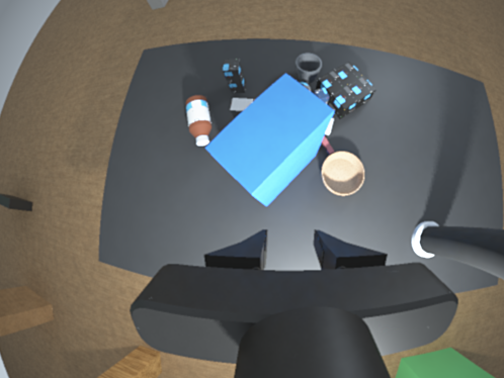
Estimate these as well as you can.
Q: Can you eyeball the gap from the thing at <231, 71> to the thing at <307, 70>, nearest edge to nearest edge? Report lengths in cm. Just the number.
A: 13.2
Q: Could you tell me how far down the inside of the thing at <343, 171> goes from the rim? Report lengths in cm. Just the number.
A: 2.7
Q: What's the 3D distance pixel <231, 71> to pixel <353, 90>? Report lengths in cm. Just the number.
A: 29.2
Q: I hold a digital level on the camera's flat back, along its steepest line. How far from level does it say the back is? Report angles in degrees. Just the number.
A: 11
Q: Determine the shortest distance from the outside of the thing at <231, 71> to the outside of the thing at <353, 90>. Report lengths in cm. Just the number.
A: 18.4
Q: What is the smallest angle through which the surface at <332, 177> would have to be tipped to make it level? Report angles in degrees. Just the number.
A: 0
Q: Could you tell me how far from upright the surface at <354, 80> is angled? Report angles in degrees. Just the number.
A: 90
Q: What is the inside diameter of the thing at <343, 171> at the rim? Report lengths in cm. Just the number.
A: 9.6
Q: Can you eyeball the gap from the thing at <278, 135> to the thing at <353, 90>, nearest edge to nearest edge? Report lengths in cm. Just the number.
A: 11.6
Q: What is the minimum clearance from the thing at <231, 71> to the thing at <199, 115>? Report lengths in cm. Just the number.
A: 6.6
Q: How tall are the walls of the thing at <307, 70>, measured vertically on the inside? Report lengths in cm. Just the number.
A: 5.5
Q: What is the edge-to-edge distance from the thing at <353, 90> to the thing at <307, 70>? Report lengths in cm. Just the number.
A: 1.7
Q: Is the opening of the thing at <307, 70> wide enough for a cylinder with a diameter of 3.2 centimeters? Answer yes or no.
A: yes
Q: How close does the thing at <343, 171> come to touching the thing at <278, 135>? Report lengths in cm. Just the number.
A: 2.7
